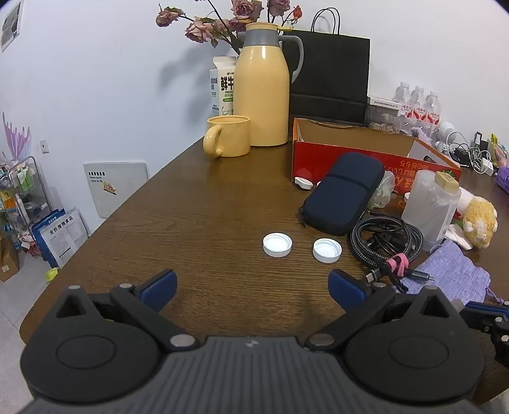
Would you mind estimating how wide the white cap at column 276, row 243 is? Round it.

3 centimetres

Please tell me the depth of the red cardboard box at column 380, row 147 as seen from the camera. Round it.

53 centimetres

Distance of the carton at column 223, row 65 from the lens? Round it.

55 centimetres

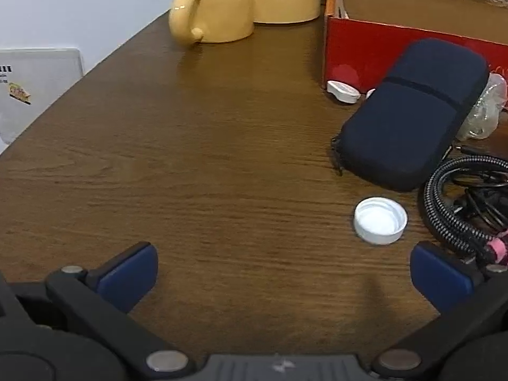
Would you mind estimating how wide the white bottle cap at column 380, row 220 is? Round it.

3 centimetres

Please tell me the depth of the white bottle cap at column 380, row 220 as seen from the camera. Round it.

22 centimetres

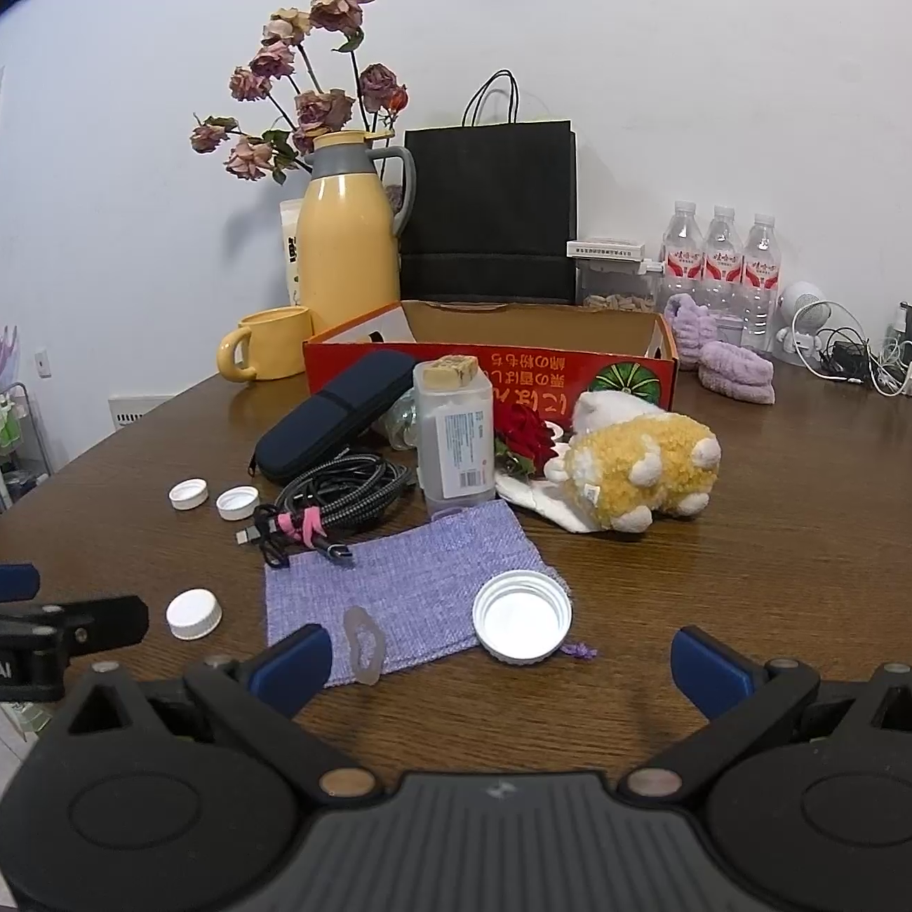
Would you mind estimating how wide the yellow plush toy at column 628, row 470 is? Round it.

6 centimetres

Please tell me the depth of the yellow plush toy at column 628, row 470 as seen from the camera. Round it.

27 centimetres

